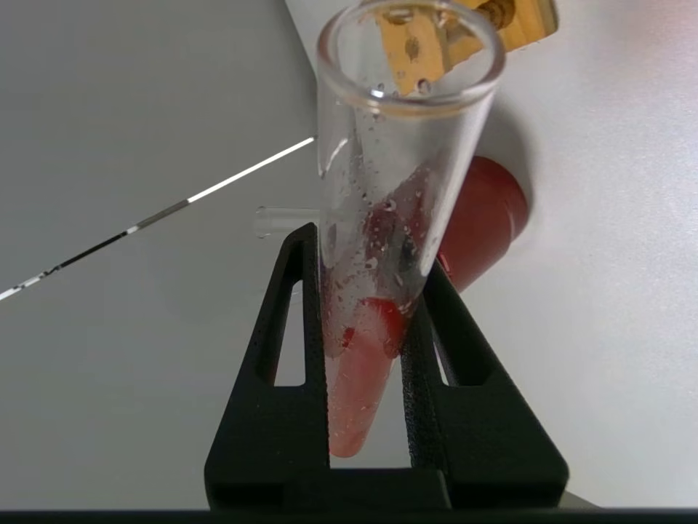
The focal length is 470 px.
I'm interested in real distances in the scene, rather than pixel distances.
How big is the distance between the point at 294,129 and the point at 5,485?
351 mm

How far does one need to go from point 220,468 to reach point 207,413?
35.2 cm

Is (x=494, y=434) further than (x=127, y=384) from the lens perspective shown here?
No

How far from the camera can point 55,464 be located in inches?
12.86

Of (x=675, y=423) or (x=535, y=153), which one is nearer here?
(x=535, y=153)

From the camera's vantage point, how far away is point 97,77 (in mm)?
323

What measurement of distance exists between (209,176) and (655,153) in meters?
0.300

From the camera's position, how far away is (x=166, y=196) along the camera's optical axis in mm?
358

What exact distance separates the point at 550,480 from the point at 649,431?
0.358 meters

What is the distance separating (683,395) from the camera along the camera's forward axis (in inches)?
12.49

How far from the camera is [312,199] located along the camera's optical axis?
1.426 ft

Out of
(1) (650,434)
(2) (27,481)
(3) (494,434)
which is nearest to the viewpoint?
(3) (494,434)

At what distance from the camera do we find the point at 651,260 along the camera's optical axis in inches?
11.23

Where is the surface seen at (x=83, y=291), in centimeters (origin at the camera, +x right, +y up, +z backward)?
(-19.5, -2.2, -33.0)

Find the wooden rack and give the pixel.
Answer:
(464, 25)

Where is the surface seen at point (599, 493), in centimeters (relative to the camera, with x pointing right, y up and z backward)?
(22.6, -20.9, -44.0)

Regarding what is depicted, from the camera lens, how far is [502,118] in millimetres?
307

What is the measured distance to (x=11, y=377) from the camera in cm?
30.8
